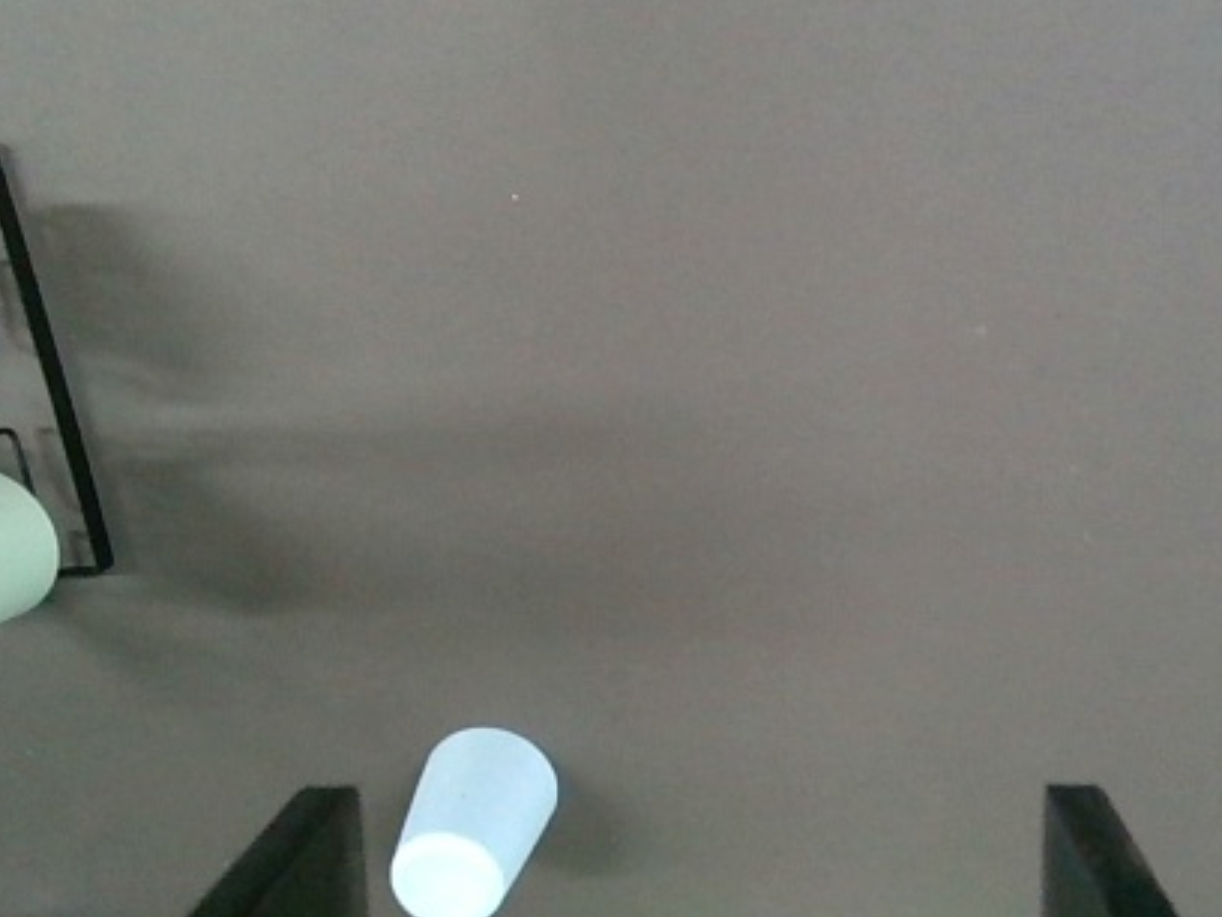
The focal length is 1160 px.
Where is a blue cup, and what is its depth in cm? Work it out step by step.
Pixel: (474, 828)
Edges: (412, 800), (528, 858)
Span in the image = sqrt((528 - 412)**2 + (858 - 800)**2) = 130 px
Actual span ~ 6.6 cm
Depth = focal length * actual span / span in the image = 1160 * 6.6 / 130 = 58.9 cm
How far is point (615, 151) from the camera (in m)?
0.544
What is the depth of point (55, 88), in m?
0.545
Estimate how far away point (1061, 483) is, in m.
0.585
